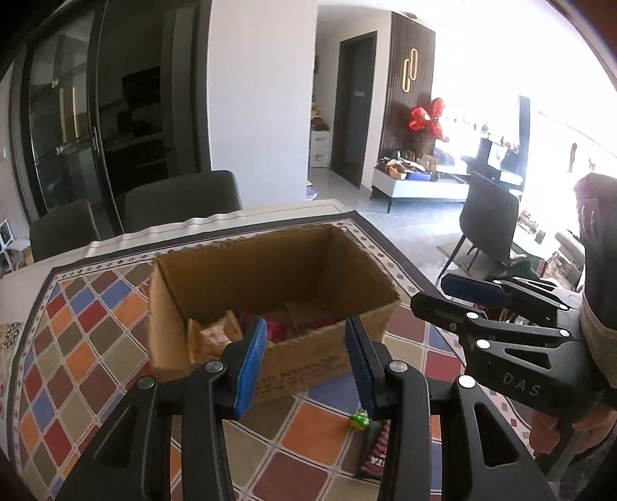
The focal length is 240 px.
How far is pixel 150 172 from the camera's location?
250.4 cm

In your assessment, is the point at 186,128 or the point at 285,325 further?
the point at 186,128

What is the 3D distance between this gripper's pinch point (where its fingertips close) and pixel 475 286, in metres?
0.124

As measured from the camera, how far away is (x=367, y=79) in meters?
2.236

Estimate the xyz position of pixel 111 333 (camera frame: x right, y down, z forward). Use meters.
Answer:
(-0.344, 0.126, 0.300)

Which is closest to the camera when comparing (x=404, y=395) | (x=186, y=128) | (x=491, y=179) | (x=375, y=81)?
(x=404, y=395)

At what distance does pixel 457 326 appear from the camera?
0.100m

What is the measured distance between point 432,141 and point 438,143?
26.1 centimetres

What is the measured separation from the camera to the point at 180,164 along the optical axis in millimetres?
1312

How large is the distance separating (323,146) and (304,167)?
2.226 metres

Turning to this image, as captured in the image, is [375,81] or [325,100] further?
[325,100]

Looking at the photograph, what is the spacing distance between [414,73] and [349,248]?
265.1cm

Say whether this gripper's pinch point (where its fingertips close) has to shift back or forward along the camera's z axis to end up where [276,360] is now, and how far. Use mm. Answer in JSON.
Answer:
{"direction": "forward", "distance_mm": 50}

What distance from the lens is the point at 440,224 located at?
2.292m

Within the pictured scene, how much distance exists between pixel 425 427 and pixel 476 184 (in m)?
1.414

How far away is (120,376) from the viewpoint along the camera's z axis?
246mm

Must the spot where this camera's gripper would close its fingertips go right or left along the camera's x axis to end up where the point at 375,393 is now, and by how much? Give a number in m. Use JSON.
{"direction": "right", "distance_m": 0.023}

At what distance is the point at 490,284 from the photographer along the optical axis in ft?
0.423

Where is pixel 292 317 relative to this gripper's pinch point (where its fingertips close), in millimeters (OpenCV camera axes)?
(-21, 49, 223)

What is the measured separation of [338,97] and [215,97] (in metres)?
2.516

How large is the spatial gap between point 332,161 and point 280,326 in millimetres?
3539

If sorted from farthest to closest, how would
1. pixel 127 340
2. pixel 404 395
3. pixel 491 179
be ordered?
1. pixel 491 179
2. pixel 127 340
3. pixel 404 395

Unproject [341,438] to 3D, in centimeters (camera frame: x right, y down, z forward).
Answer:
(4.3, 21.1, 22.5)

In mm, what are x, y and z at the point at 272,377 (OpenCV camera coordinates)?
(-31, 107, 201)

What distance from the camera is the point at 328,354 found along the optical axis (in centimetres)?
21.2

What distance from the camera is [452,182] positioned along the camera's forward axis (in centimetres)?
241.1

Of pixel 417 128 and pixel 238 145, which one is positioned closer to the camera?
pixel 238 145
